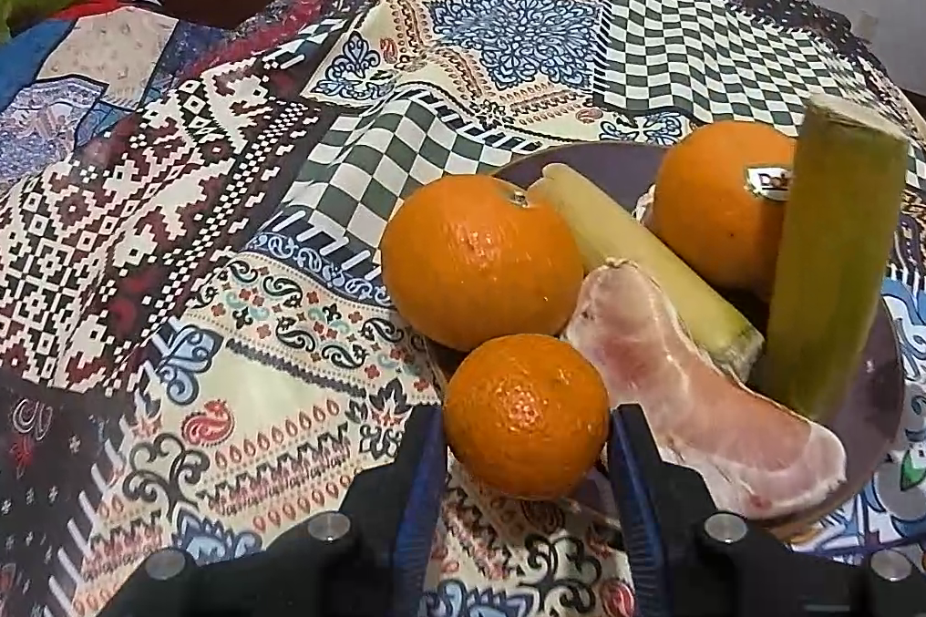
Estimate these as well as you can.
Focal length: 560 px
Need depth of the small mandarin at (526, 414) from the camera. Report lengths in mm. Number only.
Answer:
109
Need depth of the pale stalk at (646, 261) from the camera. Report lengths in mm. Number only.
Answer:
187
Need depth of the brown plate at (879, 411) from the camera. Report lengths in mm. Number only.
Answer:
177
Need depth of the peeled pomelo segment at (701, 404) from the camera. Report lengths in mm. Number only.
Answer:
154
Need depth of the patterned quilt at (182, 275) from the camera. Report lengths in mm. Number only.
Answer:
184
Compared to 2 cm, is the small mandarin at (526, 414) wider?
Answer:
yes
